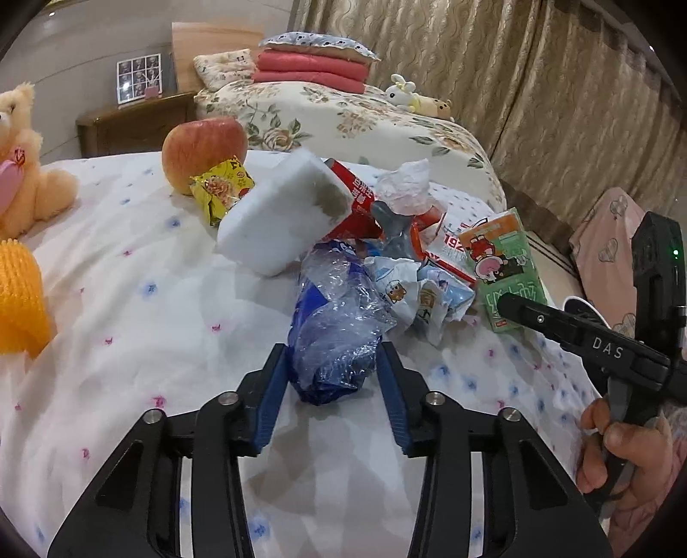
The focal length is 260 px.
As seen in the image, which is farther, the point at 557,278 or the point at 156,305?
the point at 557,278

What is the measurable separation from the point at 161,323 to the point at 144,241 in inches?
3.54

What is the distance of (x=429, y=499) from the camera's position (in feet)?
0.134

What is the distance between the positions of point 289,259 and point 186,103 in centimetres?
126.8

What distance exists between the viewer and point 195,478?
44 millimetres

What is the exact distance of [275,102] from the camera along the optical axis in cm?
89.2

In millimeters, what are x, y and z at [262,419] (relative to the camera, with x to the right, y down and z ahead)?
(-21, 43, 73)

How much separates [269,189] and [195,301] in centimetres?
8.4

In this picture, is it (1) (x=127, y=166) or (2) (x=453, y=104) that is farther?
(2) (x=453, y=104)

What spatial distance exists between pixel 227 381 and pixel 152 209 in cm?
19.6

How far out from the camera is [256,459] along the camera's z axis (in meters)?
0.100

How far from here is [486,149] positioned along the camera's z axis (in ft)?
5.035

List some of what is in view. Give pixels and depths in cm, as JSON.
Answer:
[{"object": "white foam block", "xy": [279, 215], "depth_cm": 13.7}, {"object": "yellow snack packet", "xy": [221, 189], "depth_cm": 18.4}, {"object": "bed", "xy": [129, 301], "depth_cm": 14.1}, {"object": "apple", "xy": [202, 150], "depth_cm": 19.7}]

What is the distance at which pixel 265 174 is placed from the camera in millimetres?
293

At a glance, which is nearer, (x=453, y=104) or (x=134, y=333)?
(x=134, y=333)

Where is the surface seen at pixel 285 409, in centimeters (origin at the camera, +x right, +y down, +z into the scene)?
(-2.3, 6.4, 12.1)

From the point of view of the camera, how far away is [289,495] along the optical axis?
0.295ft

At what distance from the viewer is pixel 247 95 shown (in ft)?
3.028
